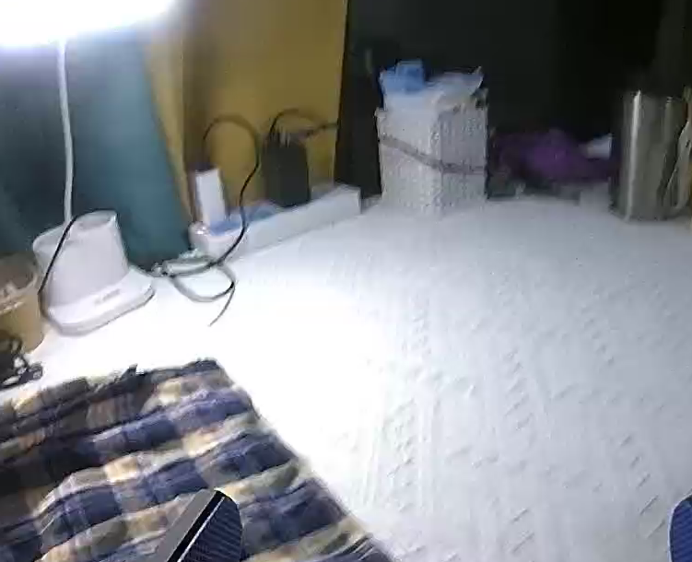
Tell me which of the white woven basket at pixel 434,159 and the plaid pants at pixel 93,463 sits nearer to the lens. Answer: The plaid pants.
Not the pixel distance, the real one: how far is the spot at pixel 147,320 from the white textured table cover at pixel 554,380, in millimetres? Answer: Approx. 347 millimetres.
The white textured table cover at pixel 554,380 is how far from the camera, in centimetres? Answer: Approx. 36.4 centimetres.
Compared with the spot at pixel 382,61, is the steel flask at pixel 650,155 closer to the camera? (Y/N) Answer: Y.
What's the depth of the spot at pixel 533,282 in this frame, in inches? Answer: Approx. 19.0 inches.
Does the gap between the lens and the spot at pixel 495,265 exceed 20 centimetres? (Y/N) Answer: Y.
